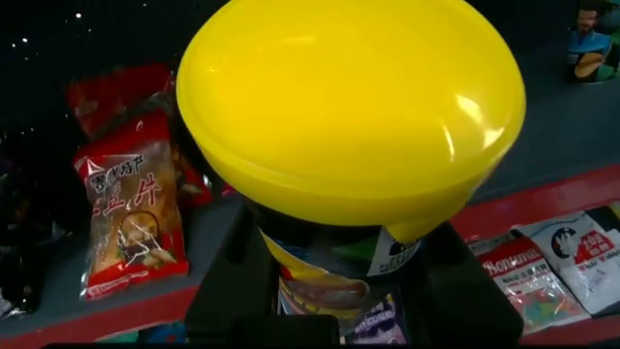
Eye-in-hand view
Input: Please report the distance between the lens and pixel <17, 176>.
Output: Around 21.4 inches
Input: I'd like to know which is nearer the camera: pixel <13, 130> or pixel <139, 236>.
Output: Pixel <139, 236>
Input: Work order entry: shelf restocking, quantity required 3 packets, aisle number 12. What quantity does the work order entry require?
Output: The work order entry requires 3 packets.
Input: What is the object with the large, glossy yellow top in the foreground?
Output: It is a container with a yellow lid and a colourful printed body.
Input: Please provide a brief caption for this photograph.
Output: Yellow-lidded container before snack shelves
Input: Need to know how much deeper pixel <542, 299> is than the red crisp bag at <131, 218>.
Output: Around 6.1 inches
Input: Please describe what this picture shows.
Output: The picture shows a container with a bright yellow lid at a dark gripper, in front of shelves with red edges that hold packaged snacks.
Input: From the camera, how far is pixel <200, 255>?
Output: Around 17.2 inches
